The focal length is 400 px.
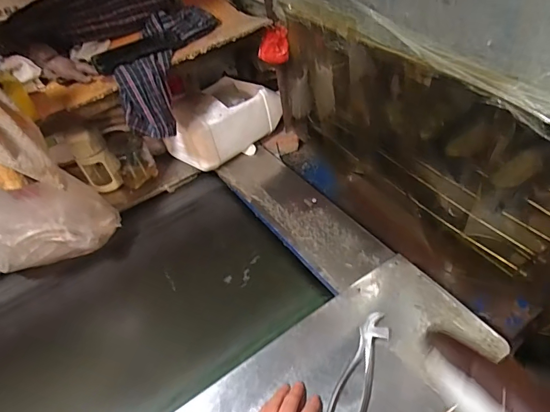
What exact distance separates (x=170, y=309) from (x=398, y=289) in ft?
1.298

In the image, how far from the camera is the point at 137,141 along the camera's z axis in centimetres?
91.2

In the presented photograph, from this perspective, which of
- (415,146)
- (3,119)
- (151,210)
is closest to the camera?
(3,119)

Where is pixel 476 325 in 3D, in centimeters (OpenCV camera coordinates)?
(29.8, 17.7, 56.4)

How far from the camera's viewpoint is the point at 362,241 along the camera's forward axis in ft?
2.353

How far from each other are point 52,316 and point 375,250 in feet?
1.952

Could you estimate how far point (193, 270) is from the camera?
76.1 cm

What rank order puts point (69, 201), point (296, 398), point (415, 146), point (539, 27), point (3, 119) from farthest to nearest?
point (415, 146)
point (69, 201)
point (3, 119)
point (296, 398)
point (539, 27)

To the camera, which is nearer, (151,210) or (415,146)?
(151,210)

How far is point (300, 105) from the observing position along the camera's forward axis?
940mm

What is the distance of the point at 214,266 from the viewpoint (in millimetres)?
756

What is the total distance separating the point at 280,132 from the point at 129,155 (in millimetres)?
366

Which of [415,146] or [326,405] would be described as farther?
[415,146]

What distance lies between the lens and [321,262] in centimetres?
69.7

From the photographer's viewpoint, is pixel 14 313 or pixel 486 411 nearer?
pixel 486 411

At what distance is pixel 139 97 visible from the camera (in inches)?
28.59

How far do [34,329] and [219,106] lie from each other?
0.556 m

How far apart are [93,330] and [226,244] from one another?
273mm

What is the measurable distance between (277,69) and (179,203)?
377mm

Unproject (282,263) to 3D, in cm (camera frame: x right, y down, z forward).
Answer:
(1.5, 10.5, 72.8)

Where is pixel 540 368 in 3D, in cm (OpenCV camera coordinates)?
(66.8, 40.9, 94.4)

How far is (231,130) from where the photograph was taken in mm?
923

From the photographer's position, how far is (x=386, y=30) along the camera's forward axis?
60.1 centimetres
